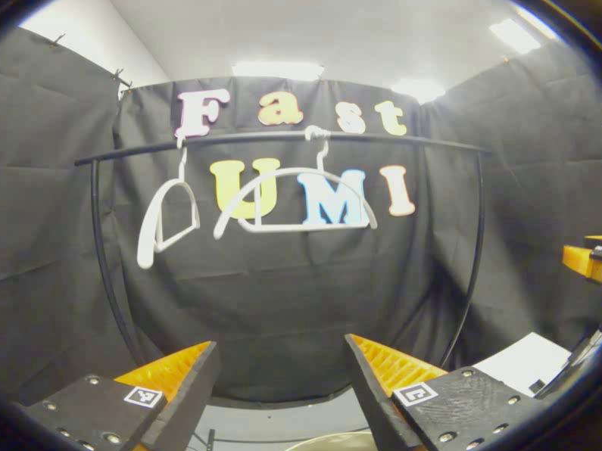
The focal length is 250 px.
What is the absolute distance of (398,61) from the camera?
7.441ft

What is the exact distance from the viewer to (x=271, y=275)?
41.30 inches

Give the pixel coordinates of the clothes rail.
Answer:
(281, 135)

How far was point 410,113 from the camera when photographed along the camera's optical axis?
139.8cm

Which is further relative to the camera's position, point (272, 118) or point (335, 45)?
point (335, 45)

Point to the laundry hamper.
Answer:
[319,449]

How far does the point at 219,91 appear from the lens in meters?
1.13

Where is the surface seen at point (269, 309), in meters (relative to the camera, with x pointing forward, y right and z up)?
(1.049, -0.135, -0.444)

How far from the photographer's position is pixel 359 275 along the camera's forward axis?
3.733 ft

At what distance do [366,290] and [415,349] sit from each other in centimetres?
66.4

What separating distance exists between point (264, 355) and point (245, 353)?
9.8 centimetres

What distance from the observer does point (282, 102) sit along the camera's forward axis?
1.22 meters

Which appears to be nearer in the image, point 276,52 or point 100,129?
point 100,129

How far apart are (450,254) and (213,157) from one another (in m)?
1.33

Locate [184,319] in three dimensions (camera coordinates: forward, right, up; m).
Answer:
(0.966, -0.537, -0.515)

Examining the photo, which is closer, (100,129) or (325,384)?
(100,129)

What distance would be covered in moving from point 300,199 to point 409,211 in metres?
0.60

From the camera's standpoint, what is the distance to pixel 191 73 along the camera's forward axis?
254.2cm

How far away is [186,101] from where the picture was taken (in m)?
1.08
